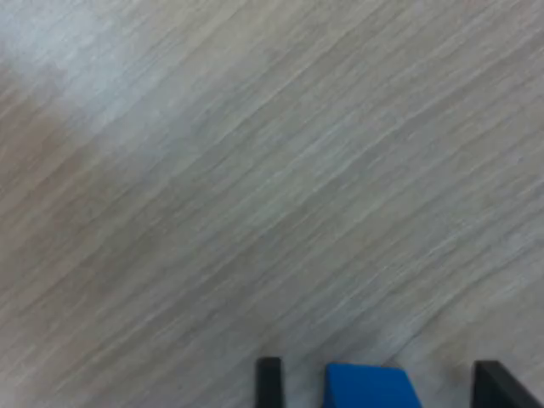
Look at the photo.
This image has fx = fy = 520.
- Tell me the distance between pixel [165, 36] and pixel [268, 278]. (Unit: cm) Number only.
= 7.6
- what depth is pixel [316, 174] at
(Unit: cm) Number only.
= 15.3
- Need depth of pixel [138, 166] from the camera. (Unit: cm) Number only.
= 15.2
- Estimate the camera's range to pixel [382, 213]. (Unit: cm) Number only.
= 15.6
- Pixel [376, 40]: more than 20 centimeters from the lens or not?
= No
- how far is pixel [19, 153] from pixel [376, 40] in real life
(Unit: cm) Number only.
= 10.7
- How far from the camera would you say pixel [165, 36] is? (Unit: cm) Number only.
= 14.5
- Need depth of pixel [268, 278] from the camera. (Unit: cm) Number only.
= 16.0
